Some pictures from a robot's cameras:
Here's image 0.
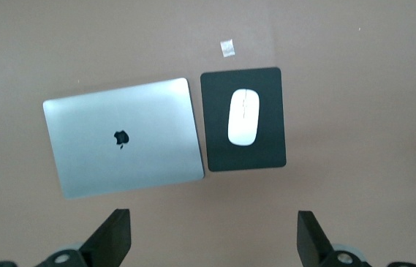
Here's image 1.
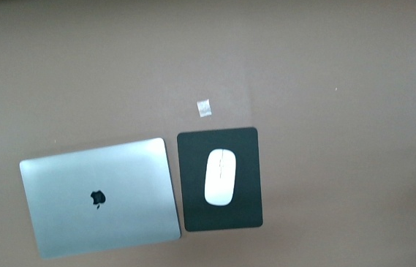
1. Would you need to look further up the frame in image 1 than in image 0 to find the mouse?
no
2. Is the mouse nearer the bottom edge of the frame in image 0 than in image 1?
no
